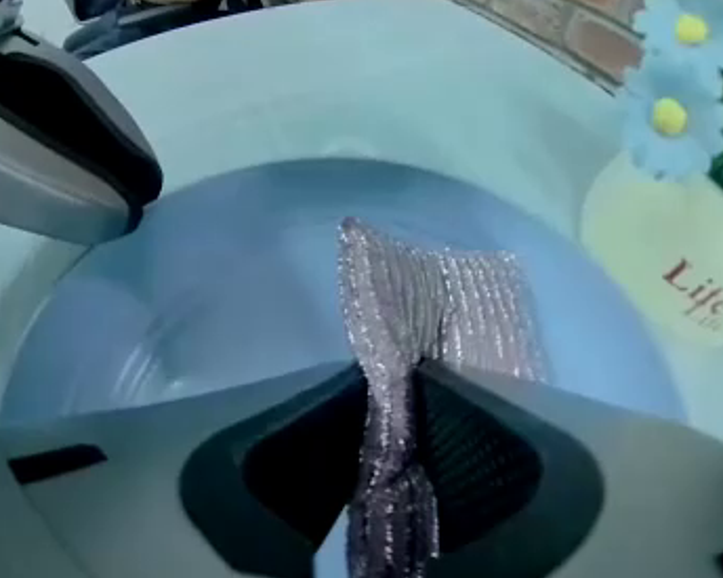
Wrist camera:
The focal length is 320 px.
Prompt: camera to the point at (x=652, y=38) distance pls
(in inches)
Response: 2.0 in.

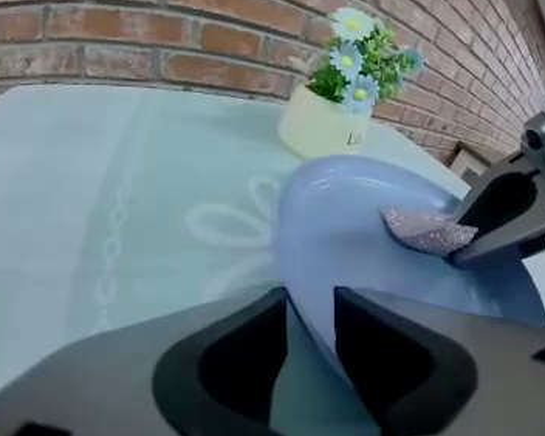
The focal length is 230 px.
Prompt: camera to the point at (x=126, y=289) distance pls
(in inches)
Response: 4.7 in.

